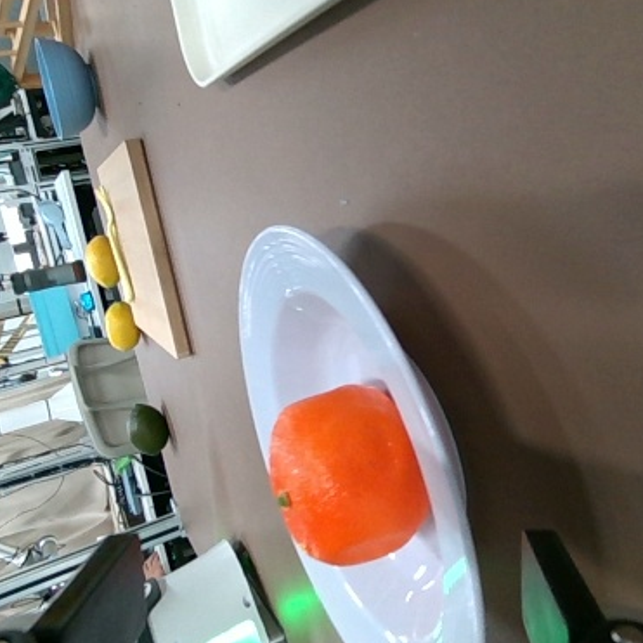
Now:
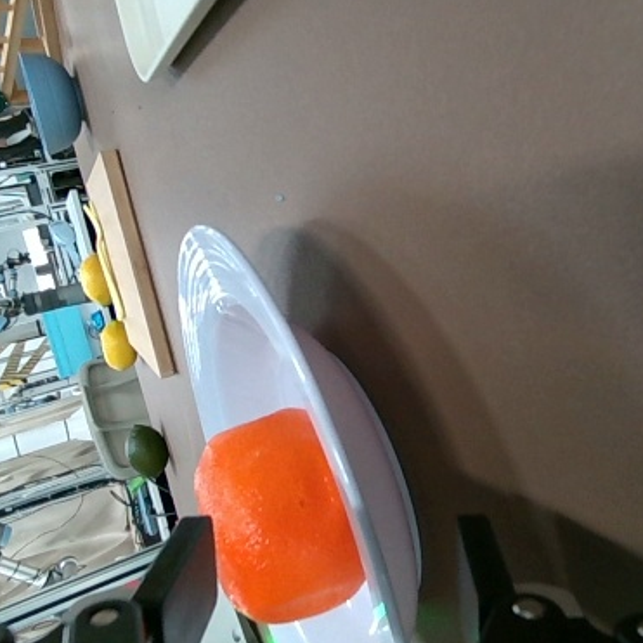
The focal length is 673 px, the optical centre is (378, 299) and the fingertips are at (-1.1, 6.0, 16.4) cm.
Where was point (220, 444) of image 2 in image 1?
[297, 413]
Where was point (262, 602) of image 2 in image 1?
[335, 545]
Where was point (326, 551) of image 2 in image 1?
[391, 503]
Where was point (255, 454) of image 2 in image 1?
[331, 422]
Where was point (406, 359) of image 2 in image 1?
[466, 344]
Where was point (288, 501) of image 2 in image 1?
[360, 462]
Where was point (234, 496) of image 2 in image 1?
[315, 456]
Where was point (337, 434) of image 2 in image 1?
[425, 402]
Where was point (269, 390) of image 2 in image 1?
[320, 371]
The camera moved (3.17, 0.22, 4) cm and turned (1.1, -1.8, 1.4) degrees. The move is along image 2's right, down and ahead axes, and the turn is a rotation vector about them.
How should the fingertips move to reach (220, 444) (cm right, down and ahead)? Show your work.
Same point in image 1: (297, 413)
Lens distortion: small
Corrected for the turn = (297, 413) rotated by (-1.1, 1.8, -1.4) degrees = (321, 428)
Disparity in x = 321 − 220 = 101 px
Pixels from centre = 321 − 378 = -57 px
Depth = (focal length × move right − pixels from centre × move ahead) / disparity = (673 × 3.17 − (-57) × 4) / 101 = (2133.41 − (-228)) / 101 = 2361.41 / 101 = 23.4 cm
Right of the camera = (x − centre x) × depth / focal length = (220 − 378) × 23.4 / 673 = -5.5 cm
Down from the camera = (y − centre y) × depth / focal length = (444 − 299) × 23.4 / 673 = 5.0 cm
From the fingertips = (right, down, depth) − fingertips = (-5.5, 5.0, 23.4) − (-1.1, 6.0, 16.4) = (-4.4, -1.0, 7.0) cm
Would the fingertips close on that exact spot? no
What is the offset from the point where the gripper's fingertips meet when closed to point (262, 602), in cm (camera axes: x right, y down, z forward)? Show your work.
Same point in image 1: (335, 545)
Lens distortion: small
Corrected for the turn = (335, 545) rotated by (-1.1, 1.8, -1.4) degrees = (362, 560)
Disparity in x = 362 − 262 = 100 px
Pixels from centre = 362 − 378 = -16 px
Depth = (focal length × move right − pixels from centre × move ahead) / disparity = (673 × 3.17 − (-16) × 4) / 100 = (2133.41 − (-64)) / 100 = 2197.41 / 100 = 22.0 cm
Right of the camera = (x − centre x) × depth / focal length = (262 − 378) × 22.0 / 673 = -3.8 cm
Down from the camera = (y − centre y) × depth / focal length = (602 − 299) × 22.0 / 673 = 9.9 cm
From the fingertips = (right, down, depth) − fingertips = (-3.8, 9.9, 22.0) − (-1.1, 6.0, 16.4) = (-2.7, 3.9, 5.6) cm
Would the fingertips close on that exact spot? no
